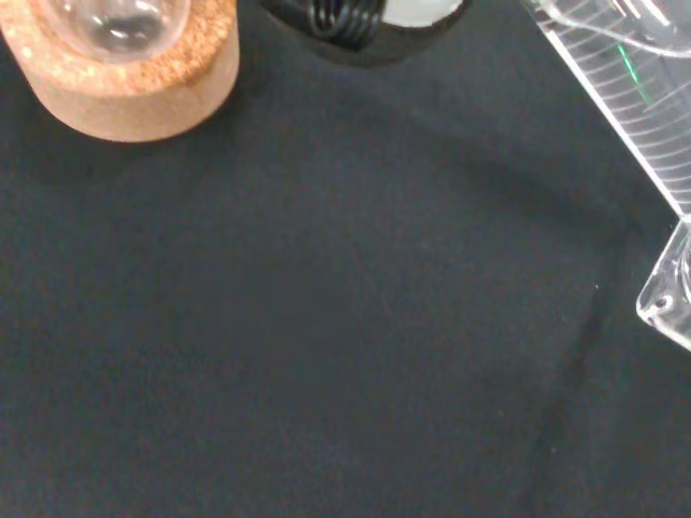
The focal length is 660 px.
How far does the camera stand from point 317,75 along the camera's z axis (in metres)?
0.264

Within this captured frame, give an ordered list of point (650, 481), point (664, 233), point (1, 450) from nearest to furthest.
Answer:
1. point (1, 450)
2. point (650, 481)
3. point (664, 233)

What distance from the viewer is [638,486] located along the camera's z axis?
22.1cm

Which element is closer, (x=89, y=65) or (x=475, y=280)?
(x=89, y=65)

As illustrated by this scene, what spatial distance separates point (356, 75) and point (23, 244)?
139 millimetres

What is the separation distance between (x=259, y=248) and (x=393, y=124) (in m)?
0.075

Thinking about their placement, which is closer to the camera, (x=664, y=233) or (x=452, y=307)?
(x=452, y=307)

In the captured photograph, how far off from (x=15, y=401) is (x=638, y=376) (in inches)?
8.16

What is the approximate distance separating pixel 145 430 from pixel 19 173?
0.333 ft

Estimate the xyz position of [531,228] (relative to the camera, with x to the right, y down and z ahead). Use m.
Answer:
(0.069, -0.012, 0.251)

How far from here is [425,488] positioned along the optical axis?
0.212 m

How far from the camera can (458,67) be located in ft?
0.899

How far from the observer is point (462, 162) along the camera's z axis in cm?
25.8

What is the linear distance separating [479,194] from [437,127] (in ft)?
0.106

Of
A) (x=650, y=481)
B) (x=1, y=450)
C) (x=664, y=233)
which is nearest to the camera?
(x=1, y=450)

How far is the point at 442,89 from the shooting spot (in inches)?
10.59

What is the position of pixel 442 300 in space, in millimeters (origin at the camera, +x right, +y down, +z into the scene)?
(33, 15, 236)

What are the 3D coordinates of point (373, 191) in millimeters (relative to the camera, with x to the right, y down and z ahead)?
(9, -26, 248)

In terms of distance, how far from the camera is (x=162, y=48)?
8.88 inches

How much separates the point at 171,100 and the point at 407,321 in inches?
4.42

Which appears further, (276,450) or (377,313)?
(377,313)

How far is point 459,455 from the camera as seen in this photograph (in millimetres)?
217

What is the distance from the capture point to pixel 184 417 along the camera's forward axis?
0.690 feet
